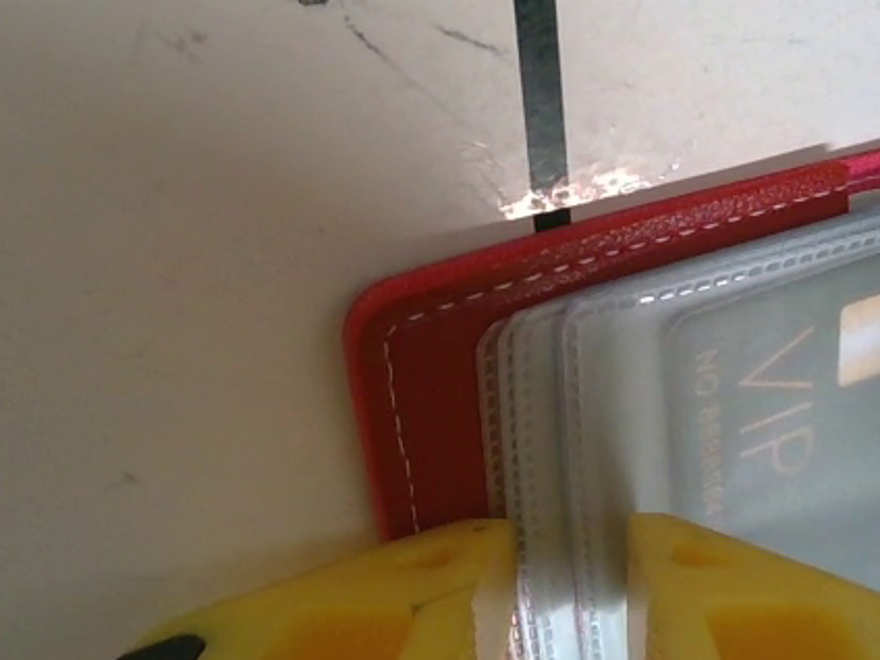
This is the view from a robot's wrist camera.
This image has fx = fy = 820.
(1) sideways and vertical correction to aim the gripper at the red cover at 432,374? Round it.
Solution: Left 1cm and up 3cm.
